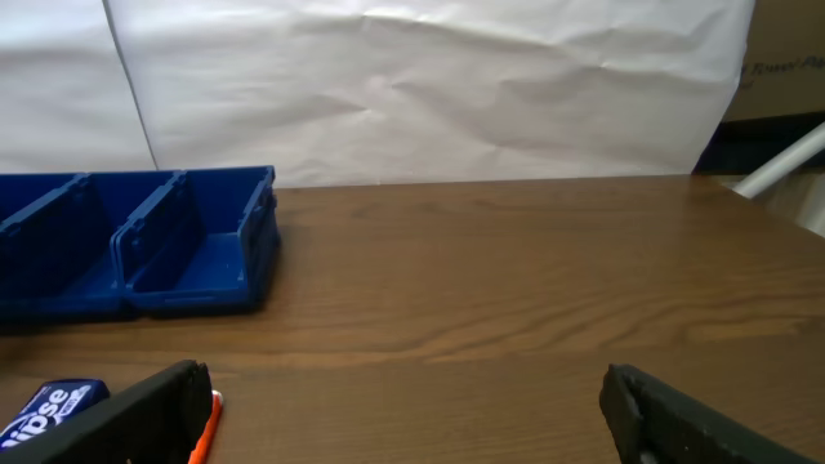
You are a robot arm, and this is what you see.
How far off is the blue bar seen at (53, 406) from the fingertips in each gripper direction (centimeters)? left 22.0 cm, down 13.9 cm, forward 9.9 cm
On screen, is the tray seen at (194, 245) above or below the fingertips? above
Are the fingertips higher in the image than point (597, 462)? yes
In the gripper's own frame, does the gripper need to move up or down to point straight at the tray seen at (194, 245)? down
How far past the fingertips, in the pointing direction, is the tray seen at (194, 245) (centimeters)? about 31.6 cm
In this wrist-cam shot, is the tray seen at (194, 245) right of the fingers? no
